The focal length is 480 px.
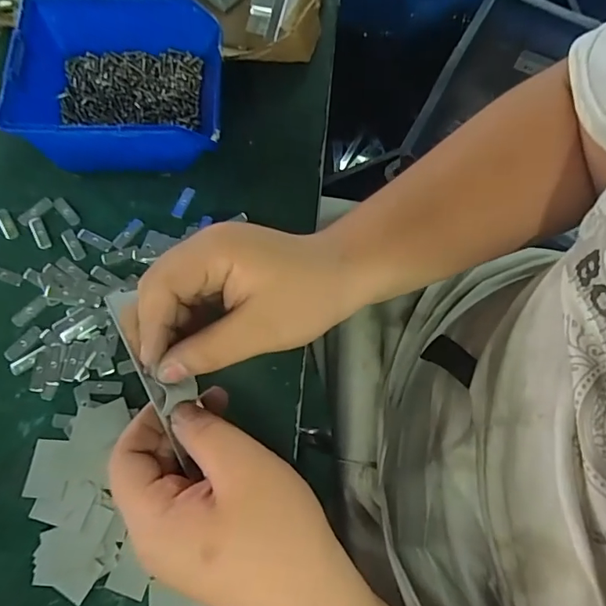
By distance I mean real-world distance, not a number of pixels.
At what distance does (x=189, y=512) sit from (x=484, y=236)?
0.242m

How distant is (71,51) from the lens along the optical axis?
36.1cm

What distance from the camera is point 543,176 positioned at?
30.4 centimetres

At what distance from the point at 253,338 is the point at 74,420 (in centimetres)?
13.0

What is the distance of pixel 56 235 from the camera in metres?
0.337

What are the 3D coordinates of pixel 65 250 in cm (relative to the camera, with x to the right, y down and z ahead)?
(-16.3, -3.6, 33.3)

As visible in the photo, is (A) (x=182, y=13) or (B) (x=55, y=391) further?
(A) (x=182, y=13)

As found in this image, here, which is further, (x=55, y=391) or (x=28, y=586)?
(x=55, y=391)

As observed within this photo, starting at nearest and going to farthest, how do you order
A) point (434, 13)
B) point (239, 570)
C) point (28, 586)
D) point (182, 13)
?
point (239, 570), point (28, 586), point (182, 13), point (434, 13)

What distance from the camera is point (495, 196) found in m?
0.307

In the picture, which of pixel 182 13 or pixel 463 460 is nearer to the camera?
pixel 463 460

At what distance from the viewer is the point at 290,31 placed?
37.2cm

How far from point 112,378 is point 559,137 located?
1.042 ft

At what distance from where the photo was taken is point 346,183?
110.2 cm

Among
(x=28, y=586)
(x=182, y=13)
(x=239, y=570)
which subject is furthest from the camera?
(x=182, y=13)

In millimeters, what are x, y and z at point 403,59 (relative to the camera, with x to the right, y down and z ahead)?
(302, -731, 1426)

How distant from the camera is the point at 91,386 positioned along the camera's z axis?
300 millimetres

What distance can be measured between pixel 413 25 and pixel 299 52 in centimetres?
114.6

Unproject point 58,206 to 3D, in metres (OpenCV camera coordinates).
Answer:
(-0.174, -0.069, 0.344)

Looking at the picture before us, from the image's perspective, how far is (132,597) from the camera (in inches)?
10.37

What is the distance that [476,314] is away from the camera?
0.383m

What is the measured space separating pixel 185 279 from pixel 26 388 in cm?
14.4

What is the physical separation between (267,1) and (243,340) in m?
0.309
